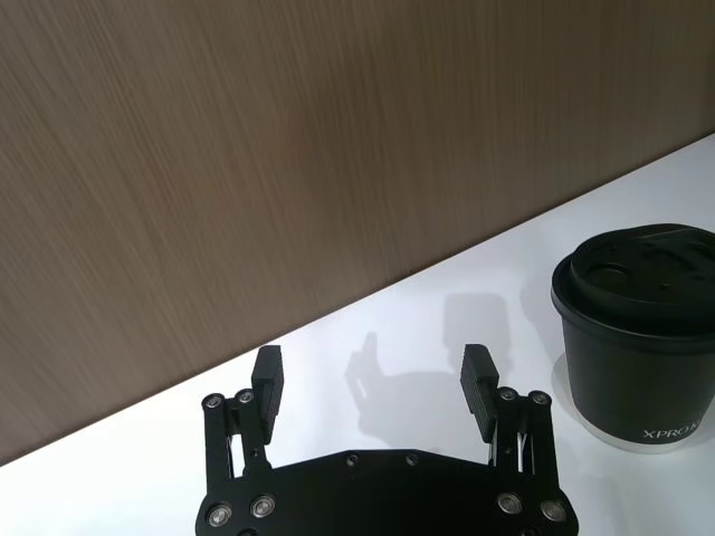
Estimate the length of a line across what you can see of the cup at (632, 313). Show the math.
Actual span ≈ 11.4 cm
Edges: (632, 228), (632, 443)
Span in the image = 443 − 228 = 215 px
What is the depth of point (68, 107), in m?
0.271
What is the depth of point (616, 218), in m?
0.457
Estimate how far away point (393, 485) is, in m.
0.116
